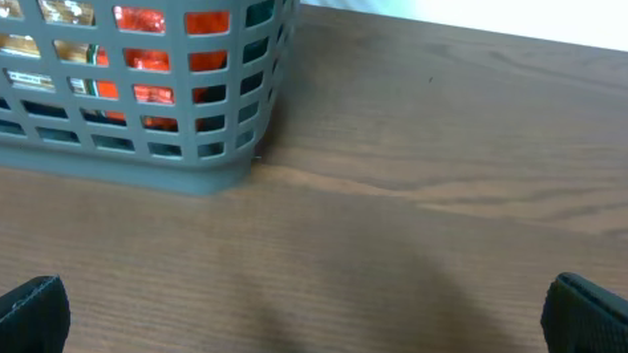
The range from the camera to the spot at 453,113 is 42.8cm.
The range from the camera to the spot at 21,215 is 28.9cm.
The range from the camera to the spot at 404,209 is 32.8cm.
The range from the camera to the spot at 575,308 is 8.5cm.
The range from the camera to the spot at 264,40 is 25.4cm.
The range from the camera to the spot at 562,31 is 57.2cm.
